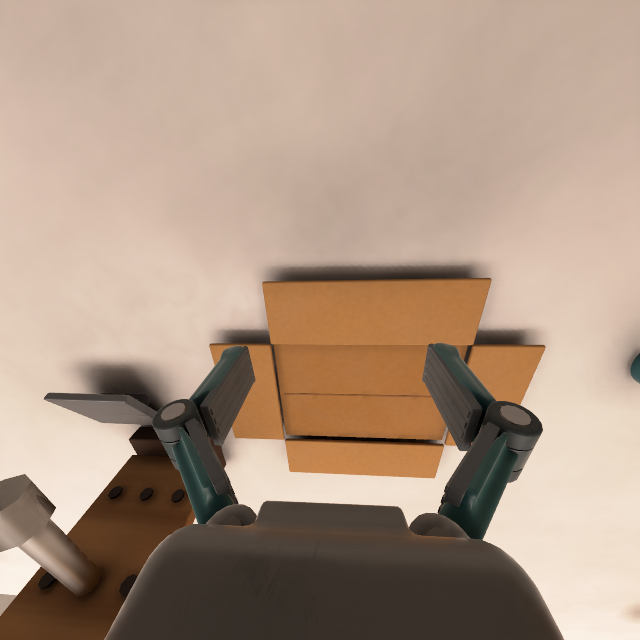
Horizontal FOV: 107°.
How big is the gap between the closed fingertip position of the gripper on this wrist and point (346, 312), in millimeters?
74

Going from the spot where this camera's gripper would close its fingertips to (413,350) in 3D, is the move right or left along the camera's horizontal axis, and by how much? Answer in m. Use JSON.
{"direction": "right", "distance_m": 0.078}

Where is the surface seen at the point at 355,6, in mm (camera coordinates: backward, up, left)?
(-136, 180, -20)

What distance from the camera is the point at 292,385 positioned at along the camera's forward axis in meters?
0.248

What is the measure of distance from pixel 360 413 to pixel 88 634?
0.853ft

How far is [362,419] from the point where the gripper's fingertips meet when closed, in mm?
160

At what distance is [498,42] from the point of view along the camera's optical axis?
139 mm

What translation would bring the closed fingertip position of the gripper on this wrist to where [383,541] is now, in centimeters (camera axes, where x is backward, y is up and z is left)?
(9.0, -1.8, -0.3)

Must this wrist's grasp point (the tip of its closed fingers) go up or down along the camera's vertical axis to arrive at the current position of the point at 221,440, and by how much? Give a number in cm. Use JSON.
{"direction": "down", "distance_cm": 2.9}

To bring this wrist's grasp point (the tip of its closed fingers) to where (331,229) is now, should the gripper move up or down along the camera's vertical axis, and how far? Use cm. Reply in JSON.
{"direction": "up", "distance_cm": 9.6}

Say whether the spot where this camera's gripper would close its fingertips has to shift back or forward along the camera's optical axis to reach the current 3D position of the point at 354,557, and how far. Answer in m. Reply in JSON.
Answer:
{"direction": "back", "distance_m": 0.093}

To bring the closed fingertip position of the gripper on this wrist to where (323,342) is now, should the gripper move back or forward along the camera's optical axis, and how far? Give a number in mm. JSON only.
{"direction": "forward", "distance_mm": 80}

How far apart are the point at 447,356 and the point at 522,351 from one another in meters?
0.149

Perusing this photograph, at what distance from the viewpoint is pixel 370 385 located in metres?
0.241

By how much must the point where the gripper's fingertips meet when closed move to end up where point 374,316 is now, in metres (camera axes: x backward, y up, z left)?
(-0.066, 0.027, -0.037)

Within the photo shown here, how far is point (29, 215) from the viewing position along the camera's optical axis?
200 mm

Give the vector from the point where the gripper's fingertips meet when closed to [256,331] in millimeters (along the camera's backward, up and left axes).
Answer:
(-101, 12, 72)

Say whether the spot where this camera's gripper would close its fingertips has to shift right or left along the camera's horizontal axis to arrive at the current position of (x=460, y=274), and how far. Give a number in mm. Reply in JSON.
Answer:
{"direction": "right", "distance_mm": 108}

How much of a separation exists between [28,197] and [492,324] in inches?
16.08

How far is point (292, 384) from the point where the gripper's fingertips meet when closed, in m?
0.127
